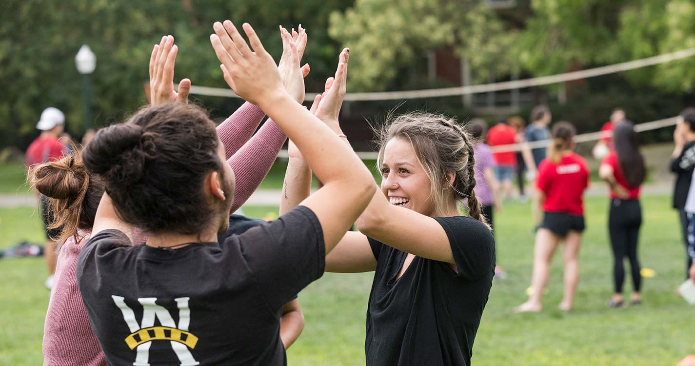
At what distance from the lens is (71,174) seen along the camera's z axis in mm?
4777

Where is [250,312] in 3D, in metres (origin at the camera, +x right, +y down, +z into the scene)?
(-0.23, 0.31, 3.50)

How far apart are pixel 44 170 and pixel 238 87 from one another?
1456mm

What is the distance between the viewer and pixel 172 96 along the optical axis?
478 cm

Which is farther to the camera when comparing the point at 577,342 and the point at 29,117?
the point at 29,117

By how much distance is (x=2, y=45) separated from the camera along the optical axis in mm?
49969

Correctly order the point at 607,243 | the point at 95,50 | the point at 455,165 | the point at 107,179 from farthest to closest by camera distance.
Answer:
the point at 95,50 → the point at 607,243 → the point at 455,165 → the point at 107,179

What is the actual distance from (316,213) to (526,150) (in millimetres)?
25584

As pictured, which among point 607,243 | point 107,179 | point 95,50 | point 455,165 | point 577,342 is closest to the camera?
point 107,179

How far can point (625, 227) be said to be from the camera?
16.0 metres

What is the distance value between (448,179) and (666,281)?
13.6 m

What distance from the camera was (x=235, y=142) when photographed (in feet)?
16.6

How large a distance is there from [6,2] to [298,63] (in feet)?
159

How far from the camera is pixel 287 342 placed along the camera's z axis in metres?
5.58

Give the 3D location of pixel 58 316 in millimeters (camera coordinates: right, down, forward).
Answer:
(-863, 400, 4434)

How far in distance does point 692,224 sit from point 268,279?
10875 millimetres

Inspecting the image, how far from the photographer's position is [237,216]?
5504 mm

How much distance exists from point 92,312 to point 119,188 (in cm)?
38

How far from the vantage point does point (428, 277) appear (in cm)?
477

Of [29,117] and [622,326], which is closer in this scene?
[622,326]

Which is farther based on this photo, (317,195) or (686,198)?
(686,198)

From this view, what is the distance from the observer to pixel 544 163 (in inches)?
624

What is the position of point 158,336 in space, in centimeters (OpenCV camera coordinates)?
(-46, 37, 359)
